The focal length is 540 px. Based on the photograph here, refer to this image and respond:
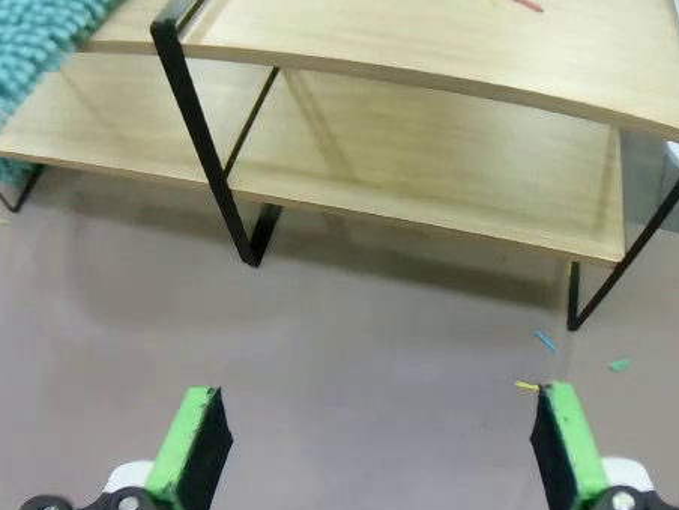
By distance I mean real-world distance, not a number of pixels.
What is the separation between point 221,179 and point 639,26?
40.4 cm

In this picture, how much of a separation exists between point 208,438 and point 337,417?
1.537ft

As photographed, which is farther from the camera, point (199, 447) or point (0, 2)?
point (0, 2)

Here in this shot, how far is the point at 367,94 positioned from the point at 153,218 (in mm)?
337

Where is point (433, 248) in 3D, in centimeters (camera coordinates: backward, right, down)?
(-66.6, 11.6, -0.7)

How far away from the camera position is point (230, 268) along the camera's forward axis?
0.669 m

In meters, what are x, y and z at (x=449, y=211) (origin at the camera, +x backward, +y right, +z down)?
(-0.503, 0.104, -0.041)

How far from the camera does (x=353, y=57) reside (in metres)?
0.353

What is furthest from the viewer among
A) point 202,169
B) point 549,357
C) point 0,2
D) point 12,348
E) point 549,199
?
point 12,348

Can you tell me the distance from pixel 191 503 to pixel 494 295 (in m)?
0.567

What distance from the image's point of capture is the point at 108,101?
61.0 cm

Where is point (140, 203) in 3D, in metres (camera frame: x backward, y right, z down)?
(-0.726, -0.280, -0.071)

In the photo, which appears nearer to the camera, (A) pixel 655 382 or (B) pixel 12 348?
(A) pixel 655 382

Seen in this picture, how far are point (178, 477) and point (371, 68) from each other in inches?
12.15

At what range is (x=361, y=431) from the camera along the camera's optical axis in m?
0.564

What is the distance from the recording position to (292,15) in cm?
38.1

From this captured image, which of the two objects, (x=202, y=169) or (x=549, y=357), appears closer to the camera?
(x=202, y=169)

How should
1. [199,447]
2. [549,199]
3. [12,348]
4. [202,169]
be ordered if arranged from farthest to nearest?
[12,348]
[202,169]
[549,199]
[199,447]

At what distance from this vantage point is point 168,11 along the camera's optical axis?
0.367m

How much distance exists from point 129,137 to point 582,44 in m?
0.474

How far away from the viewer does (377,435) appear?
56.0 centimetres

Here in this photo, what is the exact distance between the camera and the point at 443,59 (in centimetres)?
34.9

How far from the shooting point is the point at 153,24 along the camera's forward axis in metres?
0.360
